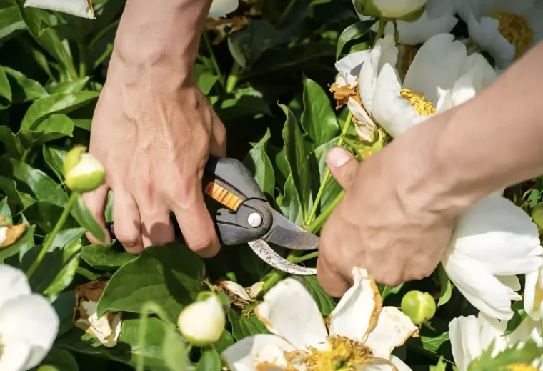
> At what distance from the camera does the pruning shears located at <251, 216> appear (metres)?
0.613 m.
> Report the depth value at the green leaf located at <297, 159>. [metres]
0.663 m.
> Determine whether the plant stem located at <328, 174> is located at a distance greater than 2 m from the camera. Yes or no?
No.
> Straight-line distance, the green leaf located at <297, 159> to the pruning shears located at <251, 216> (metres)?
0.074 m.
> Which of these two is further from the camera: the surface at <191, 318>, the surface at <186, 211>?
The surface at <186, 211>.
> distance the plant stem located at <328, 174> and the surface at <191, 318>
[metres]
0.209 m.
